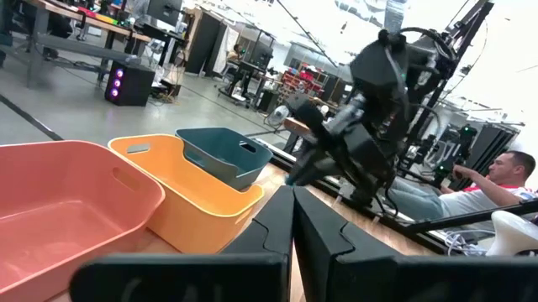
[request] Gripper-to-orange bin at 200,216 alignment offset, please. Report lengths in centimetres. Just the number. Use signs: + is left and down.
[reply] +8.9, +11.4
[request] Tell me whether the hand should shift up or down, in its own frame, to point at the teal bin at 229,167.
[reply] down
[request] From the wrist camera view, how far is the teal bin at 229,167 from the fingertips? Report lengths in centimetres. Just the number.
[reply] 35.4
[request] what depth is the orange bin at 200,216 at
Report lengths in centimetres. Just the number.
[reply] 30.2
